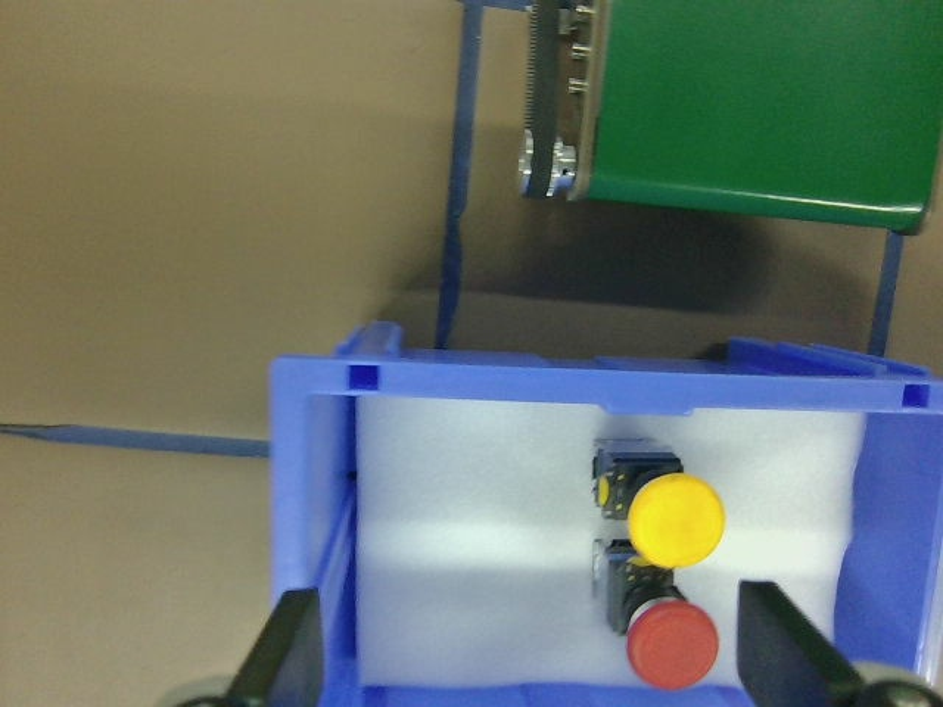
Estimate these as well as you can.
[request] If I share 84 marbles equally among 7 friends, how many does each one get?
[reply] Each friend gets 12 marbles.
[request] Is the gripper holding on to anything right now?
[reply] No, nothing appears to be held between its fingers.
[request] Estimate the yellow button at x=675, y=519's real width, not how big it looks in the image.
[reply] 3.9 cm
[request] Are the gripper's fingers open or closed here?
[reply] The gripper is open, with its two fingers spread well apart.
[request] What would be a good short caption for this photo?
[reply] Push buttons in a blue bin
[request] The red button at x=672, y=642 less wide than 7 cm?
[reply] Yes
